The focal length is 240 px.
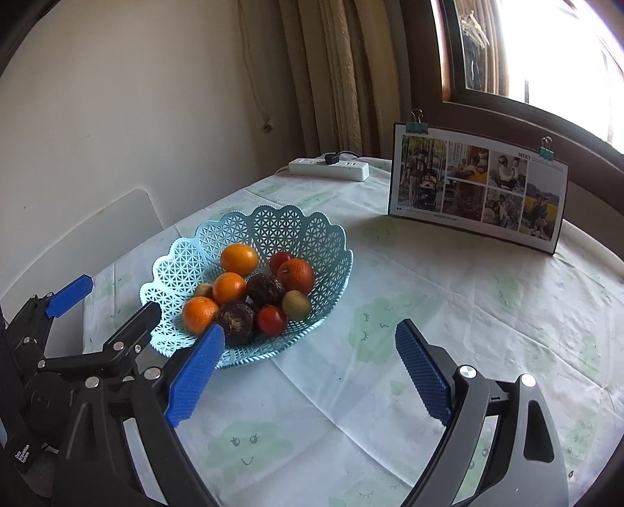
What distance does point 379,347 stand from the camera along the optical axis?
0.624 ft

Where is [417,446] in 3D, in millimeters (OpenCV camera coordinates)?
(76, 134, 118)

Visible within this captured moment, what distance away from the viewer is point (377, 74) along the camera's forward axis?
0.552 metres

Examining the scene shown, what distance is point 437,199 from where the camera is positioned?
306 millimetres

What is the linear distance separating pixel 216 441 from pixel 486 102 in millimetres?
983

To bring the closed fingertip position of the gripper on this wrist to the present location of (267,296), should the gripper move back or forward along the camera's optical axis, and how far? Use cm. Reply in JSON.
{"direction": "forward", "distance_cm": 8.1}

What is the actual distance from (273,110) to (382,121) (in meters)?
0.388

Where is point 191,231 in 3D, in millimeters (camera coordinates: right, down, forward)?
(-217, -48, 399)

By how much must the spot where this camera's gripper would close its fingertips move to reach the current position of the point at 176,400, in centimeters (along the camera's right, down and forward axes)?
(-4.8, 1.4, -6.5)

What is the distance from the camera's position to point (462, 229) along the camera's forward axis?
30.1 cm

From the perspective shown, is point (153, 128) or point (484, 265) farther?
point (153, 128)

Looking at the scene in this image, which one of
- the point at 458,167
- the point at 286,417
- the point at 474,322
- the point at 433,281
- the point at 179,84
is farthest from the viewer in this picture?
the point at 179,84

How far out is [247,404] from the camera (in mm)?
163

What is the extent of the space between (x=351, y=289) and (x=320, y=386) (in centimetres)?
10.9

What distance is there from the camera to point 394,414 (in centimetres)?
14.2

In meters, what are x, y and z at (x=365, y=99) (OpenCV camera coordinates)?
(0.175, -0.501, 0.630)

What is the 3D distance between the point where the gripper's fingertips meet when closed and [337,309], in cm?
10.4

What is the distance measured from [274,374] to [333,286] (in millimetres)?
93

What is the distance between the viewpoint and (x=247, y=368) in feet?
0.622

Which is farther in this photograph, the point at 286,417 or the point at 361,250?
the point at 361,250

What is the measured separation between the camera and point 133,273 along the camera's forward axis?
0.324 m

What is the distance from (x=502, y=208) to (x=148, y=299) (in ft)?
1.508

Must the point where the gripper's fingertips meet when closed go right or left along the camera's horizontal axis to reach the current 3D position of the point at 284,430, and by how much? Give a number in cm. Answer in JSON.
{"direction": "left", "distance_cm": 2.0}

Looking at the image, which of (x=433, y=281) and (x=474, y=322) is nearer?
(x=474, y=322)

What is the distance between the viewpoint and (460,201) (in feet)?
0.949

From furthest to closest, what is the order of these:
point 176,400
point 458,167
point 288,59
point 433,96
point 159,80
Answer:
point 288,59 → point 433,96 → point 159,80 → point 458,167 → point 176,400

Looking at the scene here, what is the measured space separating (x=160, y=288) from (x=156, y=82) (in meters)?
0.660
